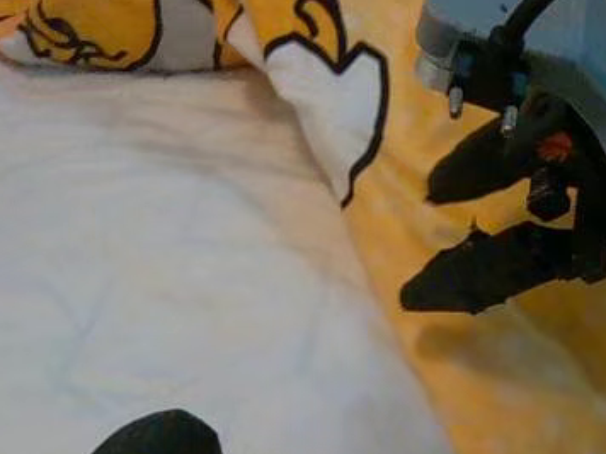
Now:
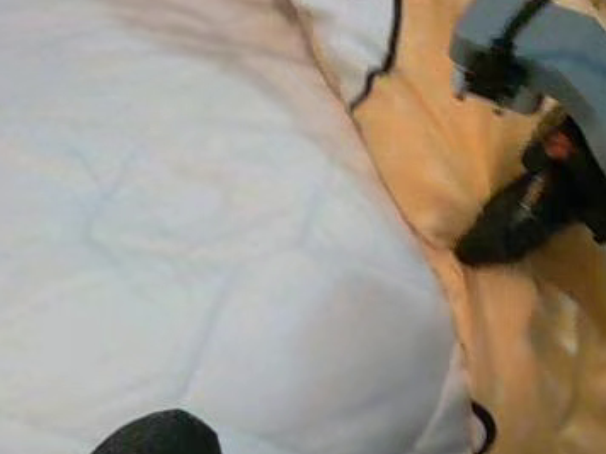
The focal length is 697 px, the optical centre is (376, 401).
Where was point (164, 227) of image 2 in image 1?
[150, 365]
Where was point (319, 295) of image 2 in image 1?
[331, 428]
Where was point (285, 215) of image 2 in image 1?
[283, 340]
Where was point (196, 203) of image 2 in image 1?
[184, 334]
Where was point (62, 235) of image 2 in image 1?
[37, 384]
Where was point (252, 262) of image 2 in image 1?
[253, 398]
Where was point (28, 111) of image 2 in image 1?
out of view
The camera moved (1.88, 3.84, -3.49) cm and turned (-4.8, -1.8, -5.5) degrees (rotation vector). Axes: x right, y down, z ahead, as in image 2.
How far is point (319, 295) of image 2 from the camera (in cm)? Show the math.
Same point in image 1: (331, 428)
Lens distortion: small
Corrected for the turn = (331, 428) rotated by (4.8, 1.8, 5.5) degrees = (353, 366)
Shift in y = 366 - 295 = 71 px
Pixels from centre = 366 - 401 = -35 px
Depth = (focal length * move down - pixels from centre * move ahead) / shift = (697 * 3.84 - (-35) * (-3.49)) / 71 = (2676.48 - 122.15) / 71 = 2554.33 / 71 = 36.0 cm
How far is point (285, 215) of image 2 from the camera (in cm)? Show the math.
Same point in image 1: (283, 340)
Lens distortion: small
Corrected for the turn = (283, 340) rotated by (4.8, 1.8, 5.5) degrees = (313, 273)
Shift in y = 273 - 215 = 58 px
Pixels from centre = 273 - 401 = -128 px
Depth = (focal length * move down - pixels from centre * move ahead) / shift = (697 * 3.84 - (-128) * (-3.49)) / 58 = (2676.48 - 446.72) / 58 = 2229.76 / 58 = 38.4 cm
